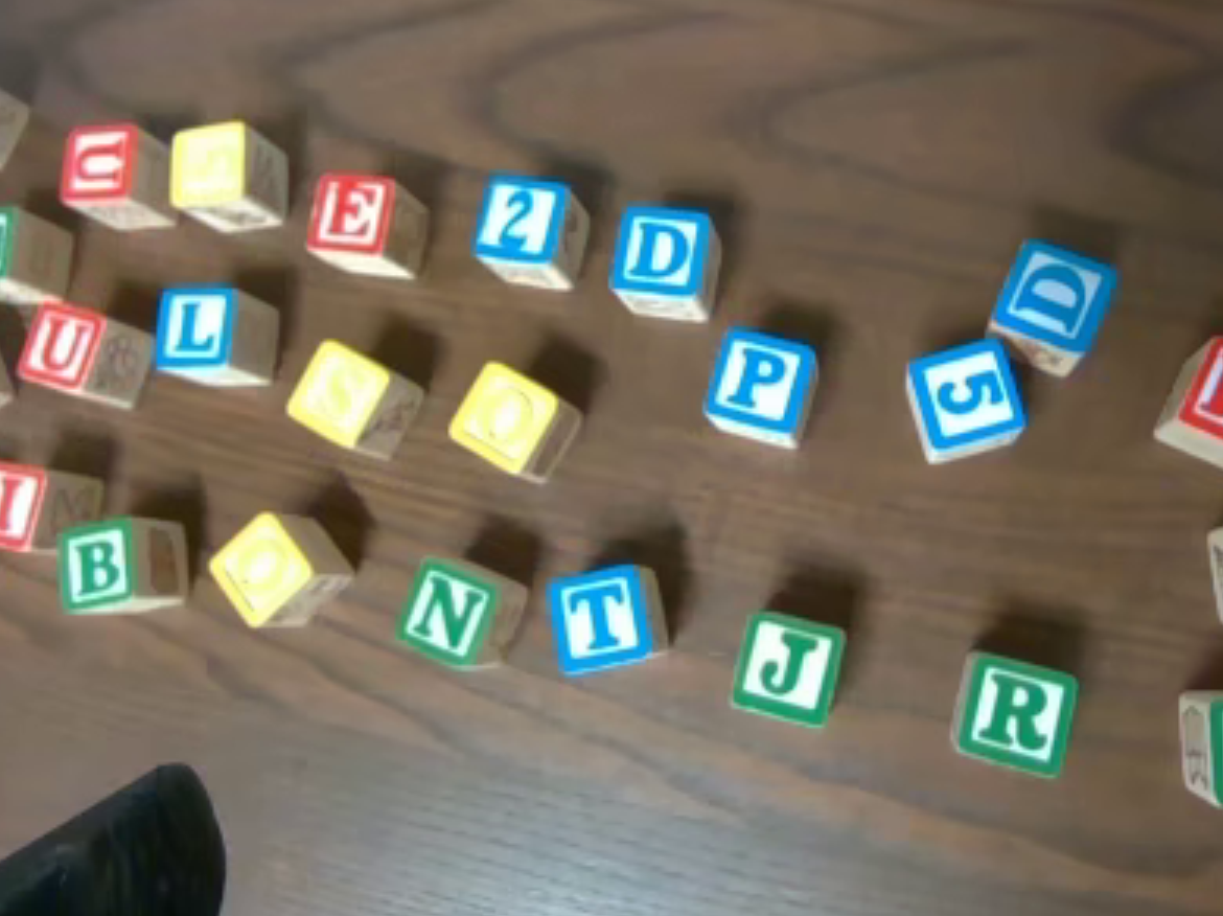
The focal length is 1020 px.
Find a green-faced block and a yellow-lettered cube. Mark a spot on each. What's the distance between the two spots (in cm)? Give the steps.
Green-faced block: pixel (788, 660), depth ~ 31.3 cm
Yellow-lettered cube: pixel (515, 421), depth ~ 34.1 cm
Gap in the image plane ~ 11.5 cm
Depth gap = 34.1 - 31.3 = 2.8 cm
Total distance = sqrt(gap in the image plane**2 + depth gap**2) = sqrt(11.5**2 + 2.8**2) = 11.8 cm
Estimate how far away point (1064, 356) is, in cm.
31.9
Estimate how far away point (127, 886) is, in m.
0.081
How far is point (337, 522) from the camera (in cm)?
38.0
